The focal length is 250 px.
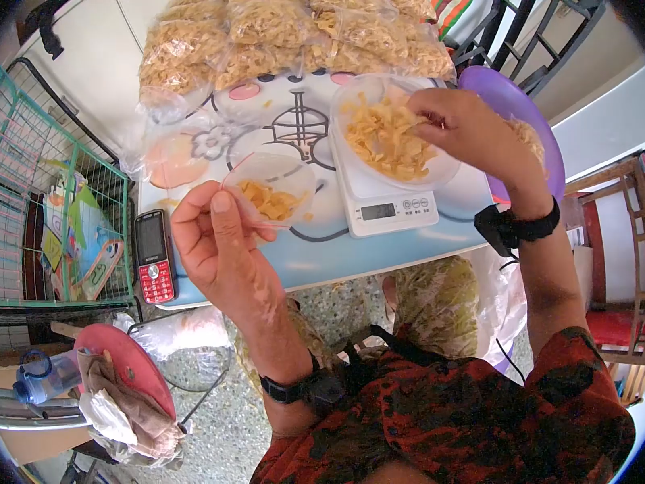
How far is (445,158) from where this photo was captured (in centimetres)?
29.9

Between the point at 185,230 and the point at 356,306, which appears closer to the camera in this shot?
the point at 185,230

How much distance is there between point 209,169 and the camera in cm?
31.3

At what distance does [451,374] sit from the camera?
0.252 meters

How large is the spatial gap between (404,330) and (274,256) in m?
0.279

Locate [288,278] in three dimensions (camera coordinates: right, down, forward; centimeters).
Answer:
(-4.4, 4.7, 31.3)

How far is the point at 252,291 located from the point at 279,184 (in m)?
0.144

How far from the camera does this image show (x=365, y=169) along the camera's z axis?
265 mm

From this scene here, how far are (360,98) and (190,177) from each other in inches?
9.97

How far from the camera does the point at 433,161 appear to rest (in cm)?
29.6

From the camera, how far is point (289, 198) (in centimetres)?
26.1

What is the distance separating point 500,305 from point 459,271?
12.4 cm

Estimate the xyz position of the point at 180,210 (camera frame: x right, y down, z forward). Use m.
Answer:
(-0.108, -0.024, 0.168)

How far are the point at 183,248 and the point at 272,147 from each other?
21.4 cm

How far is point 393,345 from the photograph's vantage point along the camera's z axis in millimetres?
434

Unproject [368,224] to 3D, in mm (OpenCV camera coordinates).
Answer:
(59, -22, 314)

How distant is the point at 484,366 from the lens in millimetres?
241

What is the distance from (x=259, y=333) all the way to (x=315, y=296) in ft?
2.062

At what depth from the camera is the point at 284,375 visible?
0.757 feet
